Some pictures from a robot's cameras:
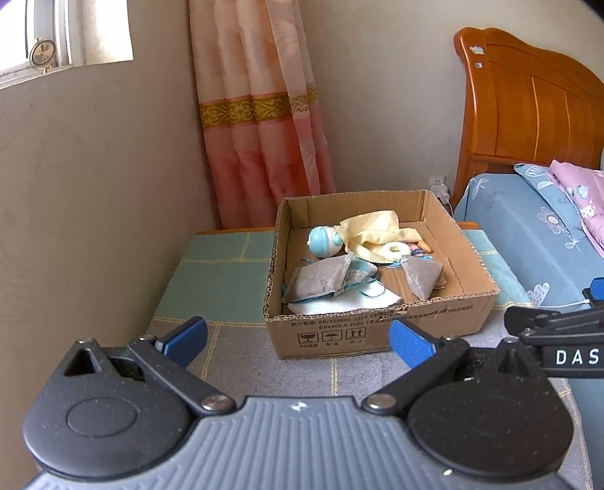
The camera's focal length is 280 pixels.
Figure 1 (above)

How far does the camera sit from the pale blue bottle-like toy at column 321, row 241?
Estimated at 386 millimeters.
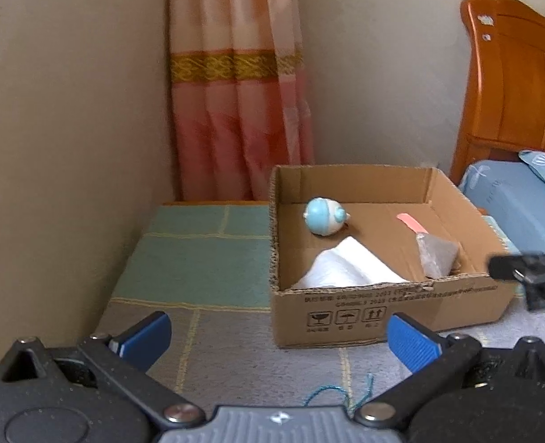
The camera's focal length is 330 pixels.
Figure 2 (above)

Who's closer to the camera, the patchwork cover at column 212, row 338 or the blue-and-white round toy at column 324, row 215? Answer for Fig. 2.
The patchwork cover, by the look of it.
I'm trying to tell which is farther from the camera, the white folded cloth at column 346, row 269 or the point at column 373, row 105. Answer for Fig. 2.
I'd go with the point at column 373, row 105.
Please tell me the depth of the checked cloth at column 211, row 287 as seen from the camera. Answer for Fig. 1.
Approximately 406 millimeters.
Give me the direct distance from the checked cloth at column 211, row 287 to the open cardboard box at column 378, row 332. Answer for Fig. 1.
My estimate is 252 millimeters.
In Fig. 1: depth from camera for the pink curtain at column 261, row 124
Estimated at 638 millimeters.
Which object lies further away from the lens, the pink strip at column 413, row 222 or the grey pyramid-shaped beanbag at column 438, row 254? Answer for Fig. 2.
The more distant is the pink strip.
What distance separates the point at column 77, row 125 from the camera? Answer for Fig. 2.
The point at column 77, row 125 sits about 315 millimeters away.
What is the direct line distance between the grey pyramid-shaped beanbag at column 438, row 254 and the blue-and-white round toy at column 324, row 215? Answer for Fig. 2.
About 141 millimeters, straight-line.
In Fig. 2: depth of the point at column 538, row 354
Approximately 68 millimeters.
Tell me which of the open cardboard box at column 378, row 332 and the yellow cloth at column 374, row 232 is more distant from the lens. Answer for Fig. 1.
The yellow cloth is more distant.
